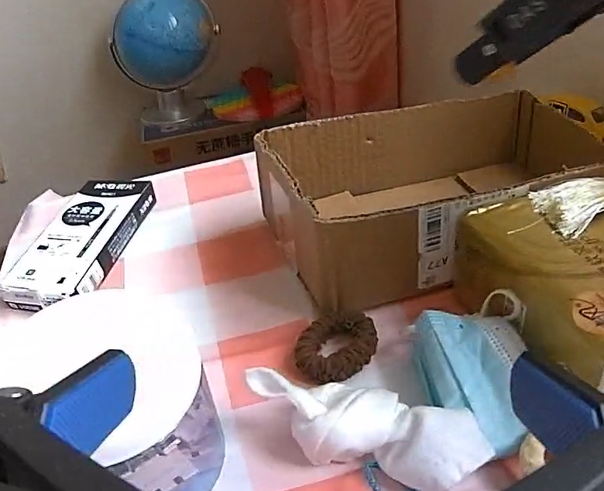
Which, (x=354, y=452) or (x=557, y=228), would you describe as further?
(x=557, y=228)

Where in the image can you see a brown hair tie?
(335, 345)

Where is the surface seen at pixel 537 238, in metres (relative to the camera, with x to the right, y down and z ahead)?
(0.123, -0.003, 0.286)

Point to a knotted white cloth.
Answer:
[368,427]

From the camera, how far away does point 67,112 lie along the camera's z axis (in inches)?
48.00

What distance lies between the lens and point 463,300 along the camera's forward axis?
0.334 meters

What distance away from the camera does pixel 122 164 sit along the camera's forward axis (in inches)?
52.00

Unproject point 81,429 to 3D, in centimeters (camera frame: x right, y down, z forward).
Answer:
(-4.7, 3.9, 11.2)

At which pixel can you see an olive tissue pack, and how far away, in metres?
(585, 287), 0.248 metres

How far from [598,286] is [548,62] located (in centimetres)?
43.5

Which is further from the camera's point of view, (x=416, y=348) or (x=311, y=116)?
(x=311, y=116)

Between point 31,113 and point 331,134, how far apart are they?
1.026m

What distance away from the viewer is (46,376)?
223 millimetres

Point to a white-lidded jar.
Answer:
(144,356)

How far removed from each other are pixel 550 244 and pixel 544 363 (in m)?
0.175

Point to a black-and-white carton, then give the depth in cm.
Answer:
[81, 241], 40.4 cm

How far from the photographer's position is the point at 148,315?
253 mm

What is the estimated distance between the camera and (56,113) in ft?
3.974

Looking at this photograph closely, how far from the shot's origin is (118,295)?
26.6 cm

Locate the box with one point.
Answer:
(360, 241)

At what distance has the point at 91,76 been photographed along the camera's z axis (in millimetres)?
1196

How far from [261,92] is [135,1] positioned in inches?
13.36

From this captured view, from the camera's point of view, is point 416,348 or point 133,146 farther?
point 133,146
